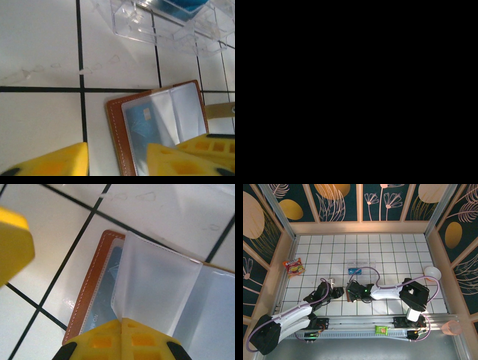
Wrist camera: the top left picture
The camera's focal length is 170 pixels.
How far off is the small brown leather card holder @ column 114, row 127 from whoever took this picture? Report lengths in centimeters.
Depth: 14.4 centimeters.
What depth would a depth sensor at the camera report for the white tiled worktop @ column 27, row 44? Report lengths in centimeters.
Looks like 11.3 centimeters.
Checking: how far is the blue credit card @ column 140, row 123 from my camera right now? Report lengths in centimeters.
Maybe 15.5 centimeters.
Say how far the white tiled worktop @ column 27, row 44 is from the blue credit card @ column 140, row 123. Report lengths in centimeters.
Somewhere around 11.3 centimeters.
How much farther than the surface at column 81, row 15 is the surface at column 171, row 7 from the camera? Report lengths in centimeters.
2.8 centimeters, approximately.
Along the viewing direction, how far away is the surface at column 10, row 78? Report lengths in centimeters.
The depth is 10.4 centimeters.
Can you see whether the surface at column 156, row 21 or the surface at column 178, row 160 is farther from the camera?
That would be the surface at column 156, row 21.
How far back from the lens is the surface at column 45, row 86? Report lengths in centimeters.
I'd estimate 11.6 centimeters.
